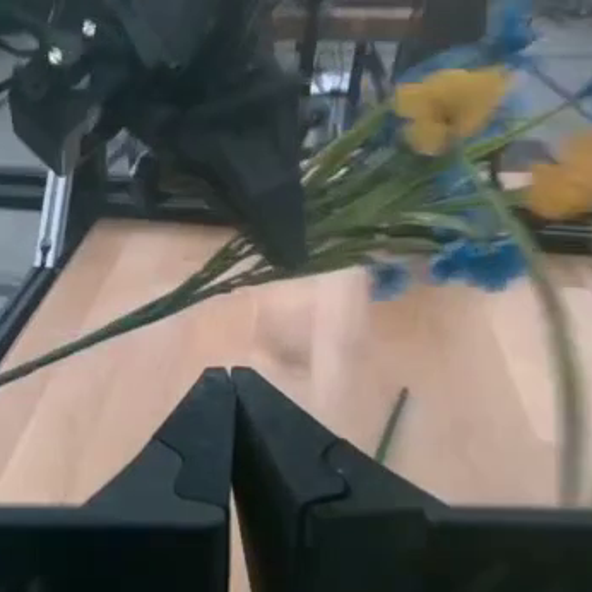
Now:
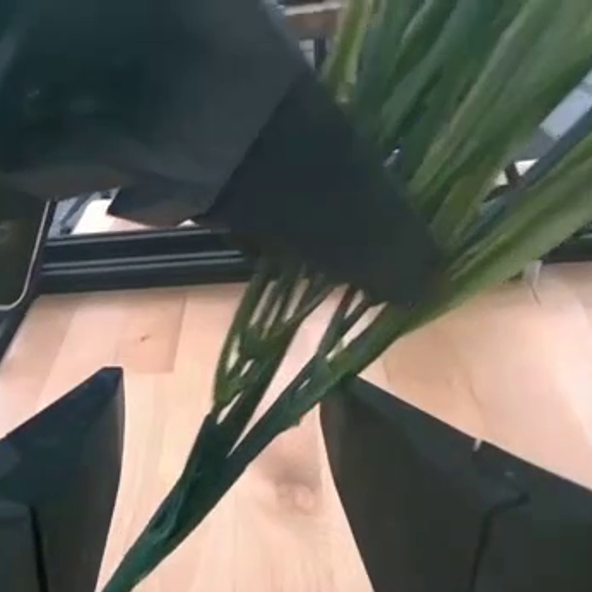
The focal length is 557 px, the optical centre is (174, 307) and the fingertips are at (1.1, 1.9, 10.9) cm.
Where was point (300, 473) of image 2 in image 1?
[296, 357]
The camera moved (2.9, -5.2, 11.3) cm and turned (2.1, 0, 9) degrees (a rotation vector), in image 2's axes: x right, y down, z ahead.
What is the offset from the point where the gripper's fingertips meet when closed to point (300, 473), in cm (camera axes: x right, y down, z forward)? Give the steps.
Same point in image 1: (296, 357)
Lens distortion: small
Corrected for the turn = (296, 357) rotated by (-2.1, 0, -9) degrees = (304, 358)
Disparity in y = 358 - 473 = -115 px
Pixels from centre = 358 - 307 = 51 px
Depth = (focal length * move down - pixels from centre * move ahead) / disparity = (557 * (-5.2) - 51 * 11.3) / (-115) = (-2896.4 - 576.3) / (-115) = -3472.7 / (-115) = 30.2 cm
Right of the camera = (x - centre x) * depth / focal length = (300 - 174) * 30.2 / 557 = 6.8 cm
Down from the camera = (y - centre y) * depth / focal length = (473 - 307) * 30.2 / 557 = 9.0 cm
From the fingertips = (right, down, depth) - fingertips = (6.8, 9.0, 30.2) - (1.1, 1.9, 10.9) = (5.7, 7.1, 19.3) cm
Would closing now pinch that exact spot? no
